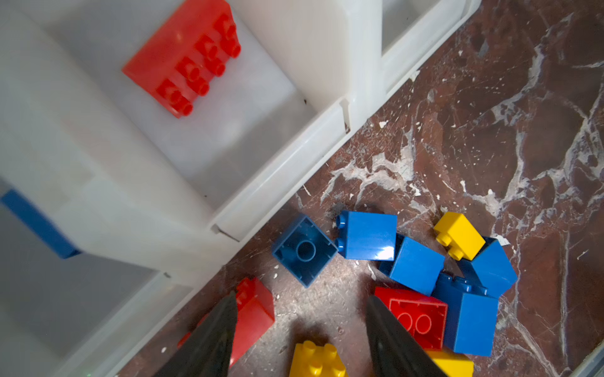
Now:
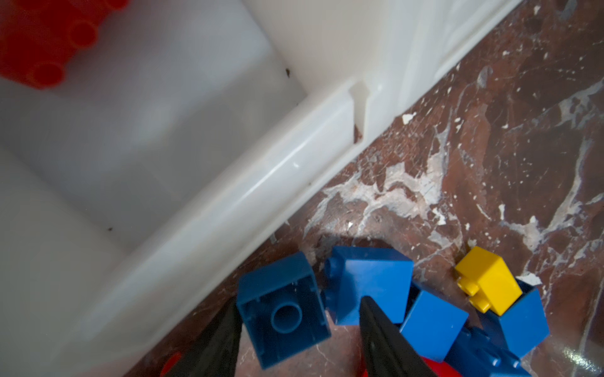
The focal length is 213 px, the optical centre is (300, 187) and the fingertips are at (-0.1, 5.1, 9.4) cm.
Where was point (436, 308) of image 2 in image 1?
[418, 251]
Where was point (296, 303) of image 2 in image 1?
[310, 241]
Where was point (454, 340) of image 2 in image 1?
[437, 279]
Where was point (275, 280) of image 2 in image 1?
[296, 225]
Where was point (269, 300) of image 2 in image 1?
[294, 241]
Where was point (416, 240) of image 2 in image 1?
[400, 207]
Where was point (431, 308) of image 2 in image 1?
[414, 250]
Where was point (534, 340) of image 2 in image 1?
[505, 282]
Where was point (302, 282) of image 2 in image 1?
[313, 226]
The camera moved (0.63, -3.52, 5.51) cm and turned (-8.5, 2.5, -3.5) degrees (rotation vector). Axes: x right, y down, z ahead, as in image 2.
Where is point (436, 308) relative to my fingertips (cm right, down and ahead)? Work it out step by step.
Same point in image 1: (418, 251)
Lens distortion: small
Without the rotation = (418, 251) rotated by (8.5, -2.5, 3.5) degrees = (399, 223)
Parallax in y = 223 - 308 = -85 px
Pixels from centre = 223 - 187 = 36 px
Depth = (focal length × move down - pixels from centre × move ahead) / parallax = (213 × (-3.52) - 36 × 5.51) / (-85) = (-749.76 - 198.36) / (-85) = -948.12 / (-85) = 11.2 cm
Right of the camera ≈ 7.2 cm
Down from the camera ≈ 6.0 cm
Offset = (right, down, depth) - fingertips = (7.2, 6.0, 11.2) - (-0.1, 5.1, 9.4) = (7.3, 0.9, 1.8) cm
Would the fingertips close on that exact spot? no
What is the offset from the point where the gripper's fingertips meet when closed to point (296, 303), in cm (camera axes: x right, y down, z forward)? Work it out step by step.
Same point in image 1: (310, 241)
Lens distortion: small
Without the rotation = (310, 241) rotated by (8.5, -2.5, 3.5) degrees = (298, 209)
Parallax in y = 209 - 303 = -94 px
Pixels from centre = 209 - 187 = 22 px
Depth = (focal length × move down - pixels from centre × move ahead) / parallax = (213 × (-3.52) - 22 × 5.51) / (-94) = (-749.76 - 121.22) / (-94) = -870.98 / (-94) = 9.3 cm
Right of the camera ≈ -0.2 cm
Down from the camera ≈ 4.8 cm
Offset = (right, down, depth) - fingertips = (-0.2, 4.8, 9.3) - (-0.1, 5.1, 9.4) = (-0.1, -0.3, -0.1) cm
Would the fingertips close on that exact spot? yes
